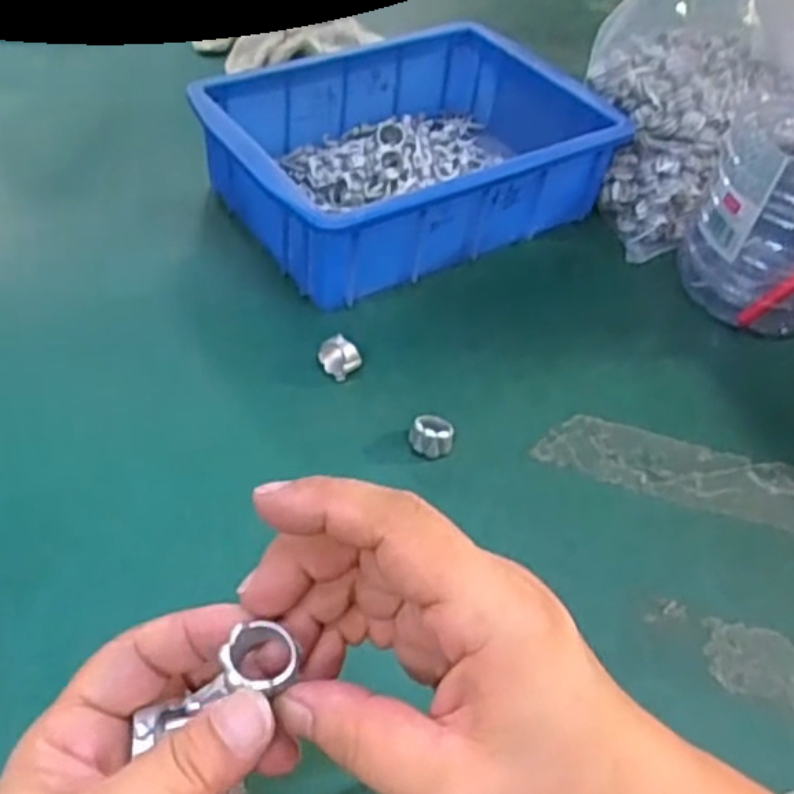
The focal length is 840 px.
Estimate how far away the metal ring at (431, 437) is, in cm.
43.2
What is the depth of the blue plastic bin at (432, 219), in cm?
56.1
